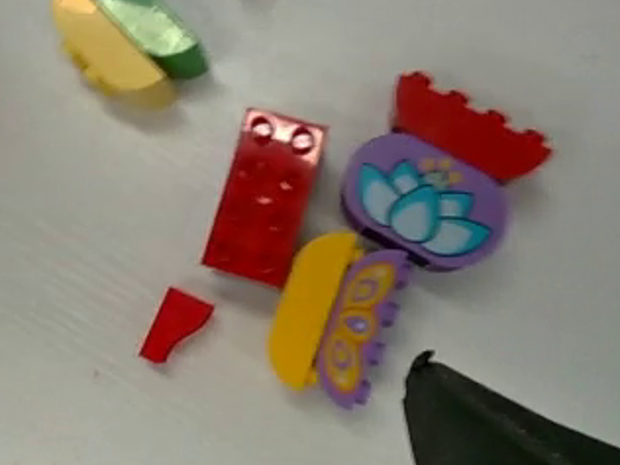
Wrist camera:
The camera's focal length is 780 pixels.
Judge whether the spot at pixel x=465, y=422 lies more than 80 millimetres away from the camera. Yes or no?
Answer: Yes.
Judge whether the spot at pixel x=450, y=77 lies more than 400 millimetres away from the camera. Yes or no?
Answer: No.
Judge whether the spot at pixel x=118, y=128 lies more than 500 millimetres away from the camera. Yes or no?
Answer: No.
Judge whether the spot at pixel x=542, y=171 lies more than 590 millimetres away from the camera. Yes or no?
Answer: No.
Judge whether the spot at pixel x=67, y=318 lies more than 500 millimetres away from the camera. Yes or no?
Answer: No.
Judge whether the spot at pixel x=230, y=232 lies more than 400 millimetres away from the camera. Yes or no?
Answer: No.
